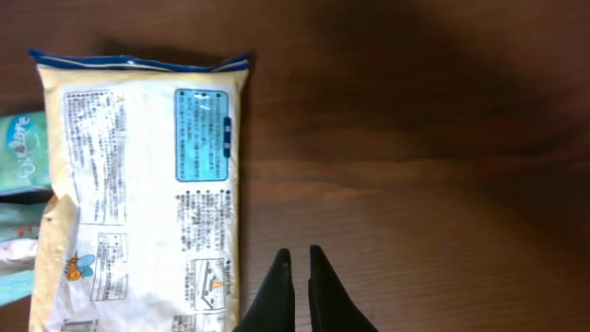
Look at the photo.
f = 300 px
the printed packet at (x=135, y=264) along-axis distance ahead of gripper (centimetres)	7.6
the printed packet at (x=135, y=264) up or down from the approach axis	down
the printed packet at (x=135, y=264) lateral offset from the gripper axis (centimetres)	left 10.2
